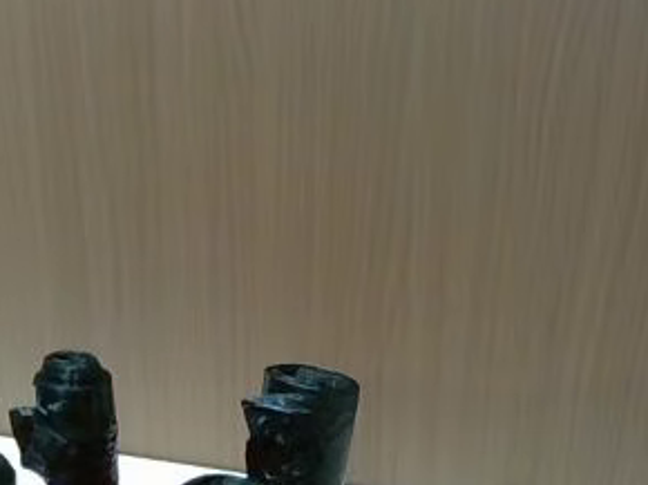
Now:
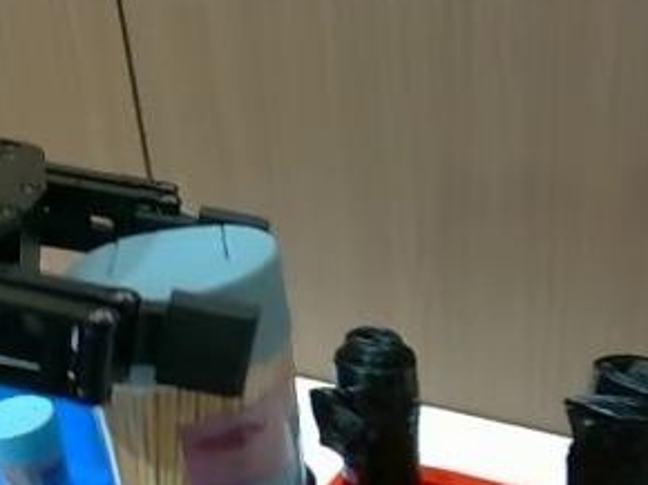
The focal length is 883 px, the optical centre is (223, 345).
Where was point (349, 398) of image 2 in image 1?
[49, 417]
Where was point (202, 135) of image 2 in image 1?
out of view
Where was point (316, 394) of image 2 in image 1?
[15, 413]
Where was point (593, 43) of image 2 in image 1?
[260, 116]
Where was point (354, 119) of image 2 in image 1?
[54, 178]
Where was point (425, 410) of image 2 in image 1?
[126, 451]
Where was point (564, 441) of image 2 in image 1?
hidden
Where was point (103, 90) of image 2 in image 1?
out of view
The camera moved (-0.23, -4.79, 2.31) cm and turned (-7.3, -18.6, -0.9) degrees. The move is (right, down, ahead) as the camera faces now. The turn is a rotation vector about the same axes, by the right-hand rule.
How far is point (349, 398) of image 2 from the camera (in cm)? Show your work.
In image 1: (49, 417)
Lens distortion: small
With the camera's turn undone = (49, 417) rotated by (7.3, 18.6, 0.9) degrees = (339, 303)
Parallax in y = 303 - 398 = -95 px
Pixels from centre = 303 - 345 = -42 px
Depth = (focal length * move down - pixels from centre * move ahead) / parallax = (883 * (-4.79) - (-42) * 2.31) / (-95) = (-4229.57 - (-97.02)) / (-95) = -4132.55 / (-95) = 43.5 cm
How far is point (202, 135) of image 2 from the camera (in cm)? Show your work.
In image 1: out of view, so can't triangulate
Depth ~ 67.9 cm
